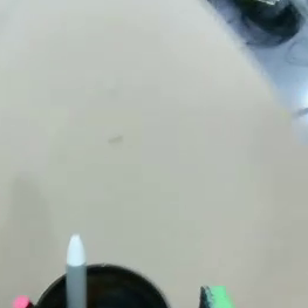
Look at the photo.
In this image, which is closer: the surface at (x=22, y=215) or the surface at (x=183, y=111)? Tell me briefly.
Going with the surface at (x=22, y=215).
What depth would a depth sensor at the camera report for the surface at (x=189, y=248)? Roughly is fine. Tell me briefly.
The surface at (x=189, y=248) sits about 0.35 m away.
Give me the depth of the surface at (x=54, y=110). Roughly is fine. Tell me briefly.
About 0.41 m from the camera.
How far is the surface at (x=54, y=110) away from the surface at (x=22, y=215)? Roughly is fine. Tell me briefly.
About 0.12 m.
Quick one: the surface at (x=20, y=2) nearer the lens than the surface at (x=196, y=273)? (yes/no)
No
How far into the scene is the surface at (x=266, y=98), counting from the camera? Roughly is fine. Tell me briefly.
Approximately 0.45 m.
